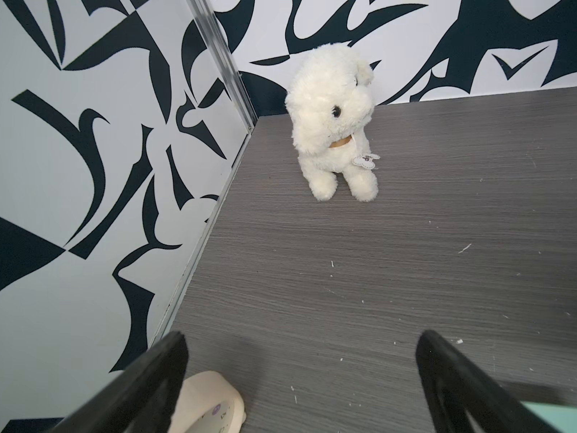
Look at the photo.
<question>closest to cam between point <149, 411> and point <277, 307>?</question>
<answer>point <149, 411></answer>
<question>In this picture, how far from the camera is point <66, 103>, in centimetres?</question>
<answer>32.0 cm</answer>
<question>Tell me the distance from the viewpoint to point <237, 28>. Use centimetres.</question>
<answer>52.7 cm</answer>
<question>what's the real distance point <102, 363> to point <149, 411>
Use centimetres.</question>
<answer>40.4 cm</answer>
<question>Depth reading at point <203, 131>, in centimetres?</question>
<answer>55.1 cm</answer>
